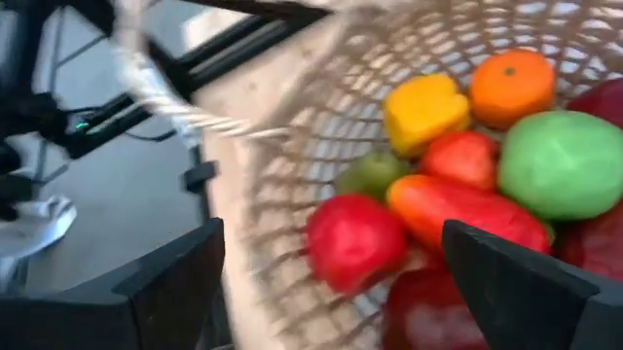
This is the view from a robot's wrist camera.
From the lens, the basket is about 0.29 metres away.
The basket at (424, 37) lies at a distance from the yellow pepper at (424, 106) of about 0.06 metres.
In reality, the yellow pepper is 0.08 metres wide.
By my estimate, the green pear at (377, 169) is 0.27 metres from the camera.
The yellow pepper sits 0.30 metres from the camera.
